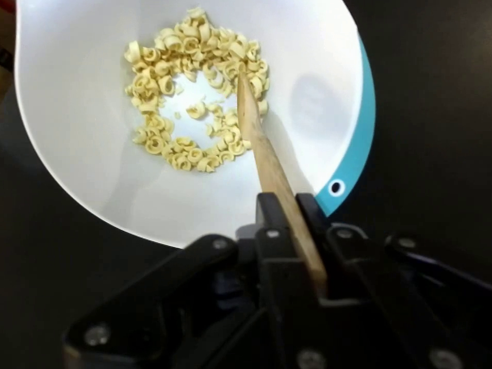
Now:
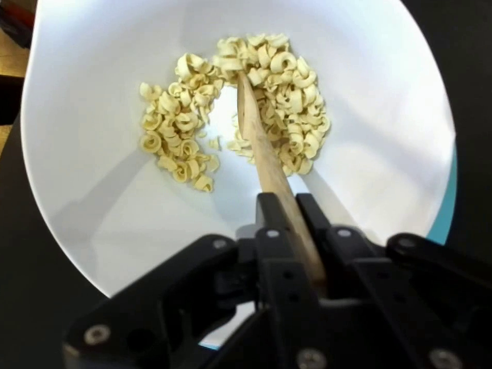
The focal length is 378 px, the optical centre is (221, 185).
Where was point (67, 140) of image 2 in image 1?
[50, 104]
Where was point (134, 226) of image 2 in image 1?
[115, 180]
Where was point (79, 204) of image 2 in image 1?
[65, 157]
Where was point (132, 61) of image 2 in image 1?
[97, 43]
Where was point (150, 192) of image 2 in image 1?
[125, 159]
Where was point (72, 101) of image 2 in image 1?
[52, 71]
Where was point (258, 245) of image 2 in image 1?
on the gripper
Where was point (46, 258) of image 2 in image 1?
[30, 250]
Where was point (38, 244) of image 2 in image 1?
[22, 237]
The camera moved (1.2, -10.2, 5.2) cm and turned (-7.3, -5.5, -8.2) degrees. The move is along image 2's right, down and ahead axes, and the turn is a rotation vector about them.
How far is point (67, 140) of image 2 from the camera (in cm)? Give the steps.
Match in image 1: (50, 104)
Lens distortion: small
Without the rotation = (50, 104) rotated by (7.3, 5.5, 8.2) degrees = (103, 35)
Parallax in y = 35 - 140 = -105 px
Pixels from centre = 35 - 185 = -150 px
Depth = (focal length * move down - pixels from centre * move ahead) / parallax = (378 * (-10.2) - (-150) * 5.2) / (-105) = (-3855.6 - (-780)) / (-105) = -3075.6 / (-105) = 29.3 cm
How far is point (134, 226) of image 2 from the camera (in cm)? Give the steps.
Match in image 1: (115, 180)
Lens distortion: small
Without the rotation = (115, 180) rotated by (7.3, 5.5, 8.2) degrees = (157, 120)
Parallax in y = 120 - 226 = -106 px
Pixels from centre = 120 - 185 = -65 px
Depth = (focal length * move down - pixels from centre * move ahead) / parallax = (378 * (-10.2) - (-65) * 5.2) / (-106) = (-3855.6 - (-338)) / (-106) = -3517.6 / (-106) = 33.2 cm
